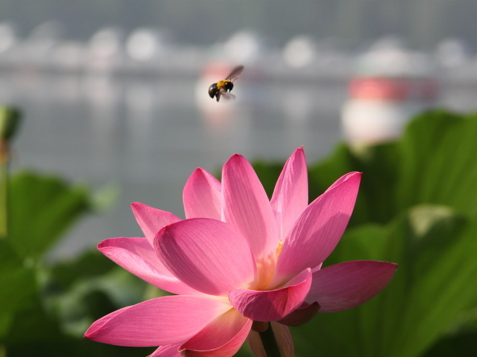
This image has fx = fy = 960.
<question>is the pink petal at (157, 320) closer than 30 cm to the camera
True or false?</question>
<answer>false</answer>
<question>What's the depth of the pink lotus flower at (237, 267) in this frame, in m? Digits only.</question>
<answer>0.654</answer>
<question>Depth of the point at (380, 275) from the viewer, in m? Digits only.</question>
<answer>0.653</answer>
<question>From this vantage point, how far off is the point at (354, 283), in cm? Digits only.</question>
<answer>65.8</answer>
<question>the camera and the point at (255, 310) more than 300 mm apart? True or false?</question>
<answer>true</answer>
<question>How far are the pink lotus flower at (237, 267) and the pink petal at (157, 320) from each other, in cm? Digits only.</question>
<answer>6.5</answer>
